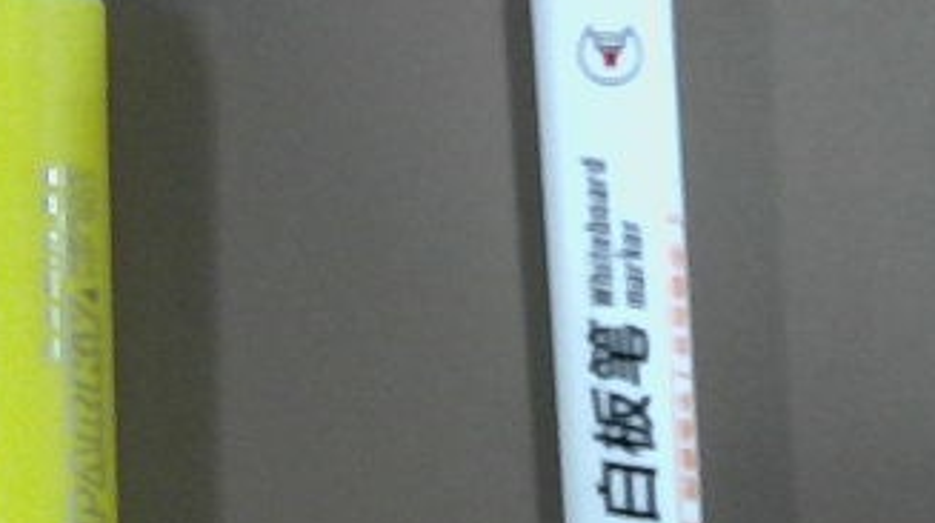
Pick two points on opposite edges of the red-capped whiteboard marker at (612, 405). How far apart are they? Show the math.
Physical size ~ 1.5 cm
Edges: (559, 409), (693, 401)
Size in pixels = sqrt((693 - 559)**2 + (409 - 401)**2) = 134 px
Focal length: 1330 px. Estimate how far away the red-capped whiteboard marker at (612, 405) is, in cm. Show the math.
Depth = focal length * physical size / size in pixels = 1330 * 1.5 / 134 = 14.9 cm
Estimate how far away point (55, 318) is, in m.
0.145
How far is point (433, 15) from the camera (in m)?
0.156
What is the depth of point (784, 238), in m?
0.157
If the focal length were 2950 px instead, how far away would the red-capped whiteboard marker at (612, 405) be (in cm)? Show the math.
Depth = focal length * physical size / size in pixels = 2950 * 1.5 / 134 = 33.0 cm
